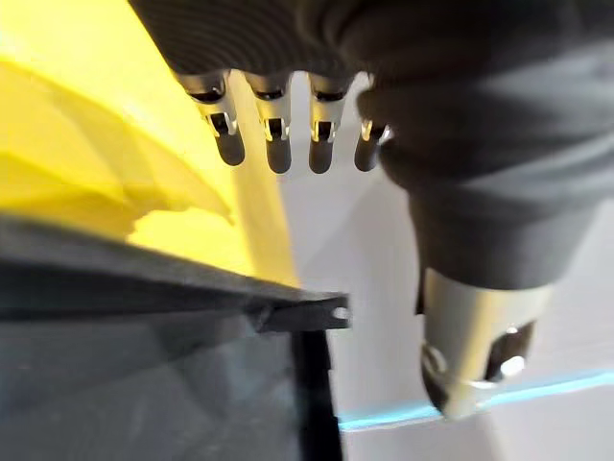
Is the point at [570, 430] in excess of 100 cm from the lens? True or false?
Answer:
false
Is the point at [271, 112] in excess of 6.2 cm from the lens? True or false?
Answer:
true
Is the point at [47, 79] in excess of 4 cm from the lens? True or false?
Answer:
true
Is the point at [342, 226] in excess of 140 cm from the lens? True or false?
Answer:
false
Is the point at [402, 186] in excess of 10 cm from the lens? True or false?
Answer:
false
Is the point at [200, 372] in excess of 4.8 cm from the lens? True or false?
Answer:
true
